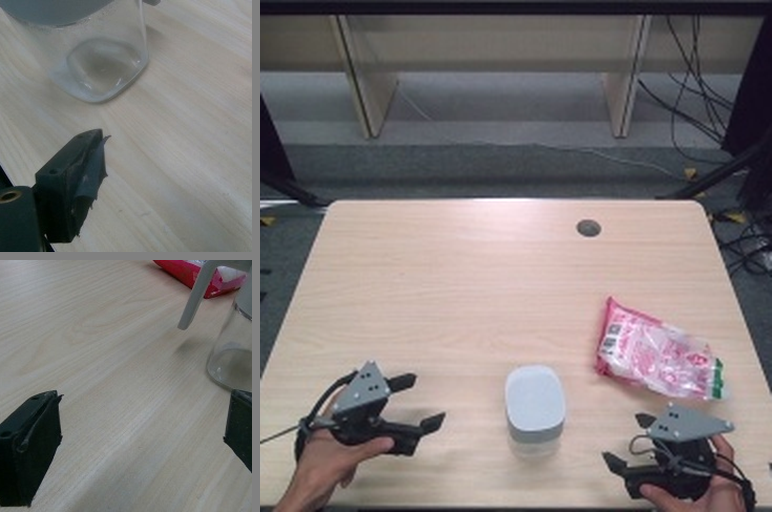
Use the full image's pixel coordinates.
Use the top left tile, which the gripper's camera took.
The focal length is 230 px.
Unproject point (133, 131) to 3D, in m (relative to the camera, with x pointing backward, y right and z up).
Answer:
(-0.159, 0.006, -0.004)

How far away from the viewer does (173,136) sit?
0.497 ft

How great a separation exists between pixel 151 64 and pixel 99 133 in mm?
115

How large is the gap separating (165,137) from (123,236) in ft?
0.213

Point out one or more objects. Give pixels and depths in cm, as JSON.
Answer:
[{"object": "jar", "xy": [99, 58], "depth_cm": 20.6}]

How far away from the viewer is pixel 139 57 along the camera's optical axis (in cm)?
19.9

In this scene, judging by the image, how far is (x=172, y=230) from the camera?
12.1 centimetres

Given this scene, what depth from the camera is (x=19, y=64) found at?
218 millimetres

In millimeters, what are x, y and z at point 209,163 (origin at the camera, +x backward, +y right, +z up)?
(-137, 52, -23)

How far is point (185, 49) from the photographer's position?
194mm

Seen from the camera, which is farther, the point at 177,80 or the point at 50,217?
the point at 177,80

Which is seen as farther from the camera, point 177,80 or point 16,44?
point 16,44

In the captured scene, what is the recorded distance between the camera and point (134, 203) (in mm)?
133

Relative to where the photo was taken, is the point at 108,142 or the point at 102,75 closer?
the point at 108,142

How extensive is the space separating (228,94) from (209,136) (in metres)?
0.039

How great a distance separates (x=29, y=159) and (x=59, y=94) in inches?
2.17

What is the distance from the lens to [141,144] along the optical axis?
0.502 ft

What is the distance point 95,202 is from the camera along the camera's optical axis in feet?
0.453
